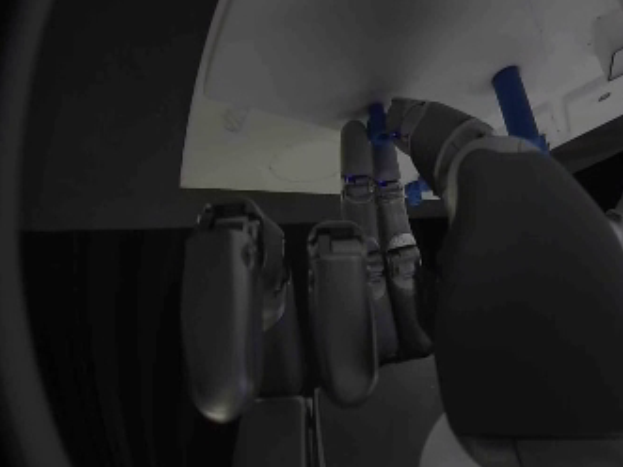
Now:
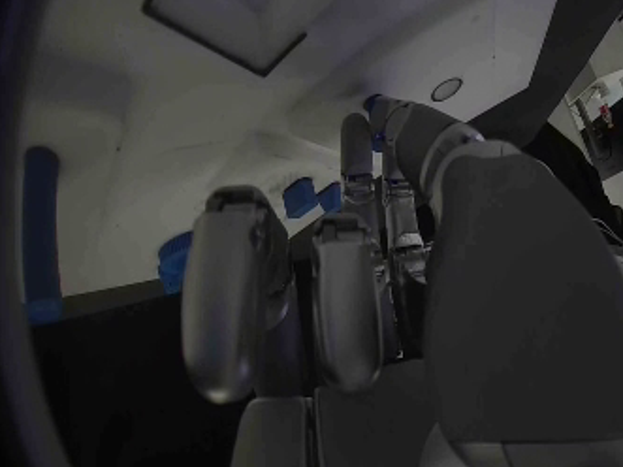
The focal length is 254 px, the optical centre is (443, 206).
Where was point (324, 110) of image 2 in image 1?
[584, 96]
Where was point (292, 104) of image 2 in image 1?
[575, 90]
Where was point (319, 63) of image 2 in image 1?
[599, 74]
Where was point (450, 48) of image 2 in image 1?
out of view
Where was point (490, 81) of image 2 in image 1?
out of view
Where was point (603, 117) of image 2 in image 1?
out of view
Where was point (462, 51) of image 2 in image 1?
out of view
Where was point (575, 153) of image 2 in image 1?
out of view
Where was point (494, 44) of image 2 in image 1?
out of view
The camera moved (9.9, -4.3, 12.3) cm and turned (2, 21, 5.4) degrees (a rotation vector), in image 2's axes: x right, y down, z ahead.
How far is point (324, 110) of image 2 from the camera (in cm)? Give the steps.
Match in image 1: (584, 96)
Lens distortion: too large to triangulate
Depth by eye: about 11.5 cm
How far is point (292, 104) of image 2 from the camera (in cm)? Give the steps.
Match in image 1: (575, 90)
Lens distortion: too large to triangulate
Depth by eye: about 10.2 cm
